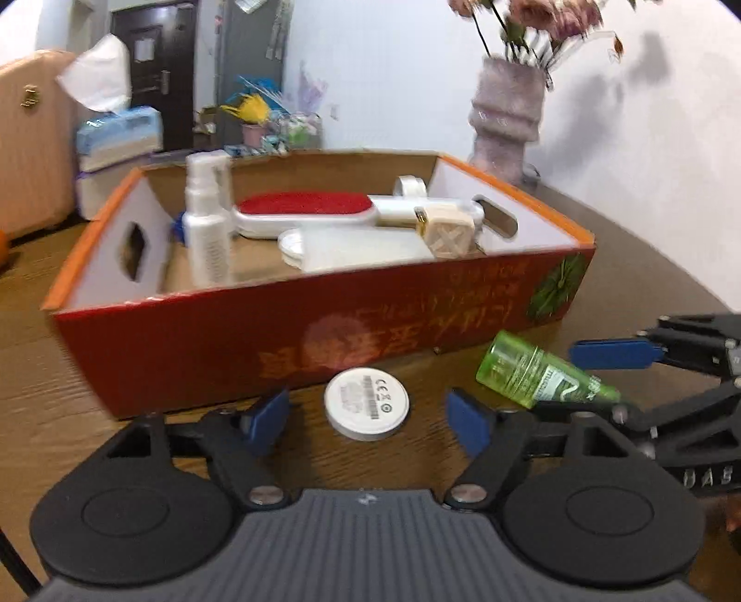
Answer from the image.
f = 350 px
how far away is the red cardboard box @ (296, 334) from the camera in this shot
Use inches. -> 5.7 in
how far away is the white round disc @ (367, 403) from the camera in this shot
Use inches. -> 6.2 in
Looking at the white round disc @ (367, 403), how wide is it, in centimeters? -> 4.1 cm
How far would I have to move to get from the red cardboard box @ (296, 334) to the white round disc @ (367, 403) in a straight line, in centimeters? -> 4.7 cm
